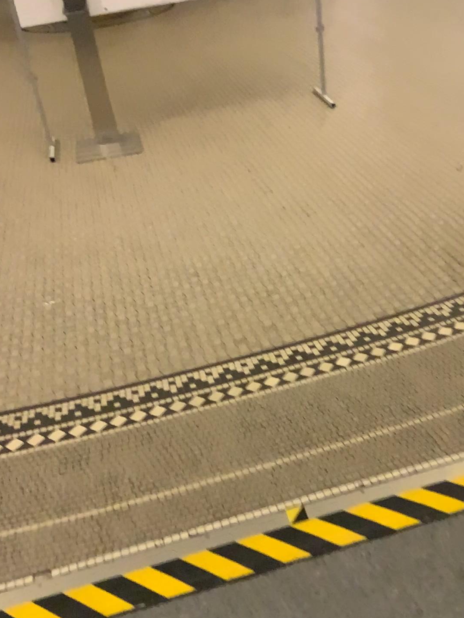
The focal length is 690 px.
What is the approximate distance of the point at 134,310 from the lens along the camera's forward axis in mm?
2695

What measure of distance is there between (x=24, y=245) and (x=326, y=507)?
2.17 metres

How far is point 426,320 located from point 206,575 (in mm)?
1218

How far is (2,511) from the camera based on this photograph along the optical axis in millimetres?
1908

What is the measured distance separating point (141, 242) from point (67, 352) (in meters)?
0.85

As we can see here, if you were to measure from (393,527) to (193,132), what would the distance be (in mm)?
3381

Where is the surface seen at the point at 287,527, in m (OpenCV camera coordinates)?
(0.14, 0.55, 1.72)

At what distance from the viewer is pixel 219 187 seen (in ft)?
12.0

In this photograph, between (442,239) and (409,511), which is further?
(442,239)

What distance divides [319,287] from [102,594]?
144 centimetres

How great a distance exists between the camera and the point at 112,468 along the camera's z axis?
198cm

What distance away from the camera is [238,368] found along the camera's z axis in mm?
2305

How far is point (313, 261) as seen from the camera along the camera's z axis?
2837mm

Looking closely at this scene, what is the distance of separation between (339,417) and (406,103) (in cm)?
302

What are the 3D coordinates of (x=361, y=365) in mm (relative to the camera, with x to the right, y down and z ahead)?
(424, 185, 2231)

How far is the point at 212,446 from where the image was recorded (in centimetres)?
201

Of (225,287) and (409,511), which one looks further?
(225,287)

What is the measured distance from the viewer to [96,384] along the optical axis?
2336 millimetres

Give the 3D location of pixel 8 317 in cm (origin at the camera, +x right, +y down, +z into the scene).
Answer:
(-89, 3, 278)

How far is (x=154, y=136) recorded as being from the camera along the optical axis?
4565 mm
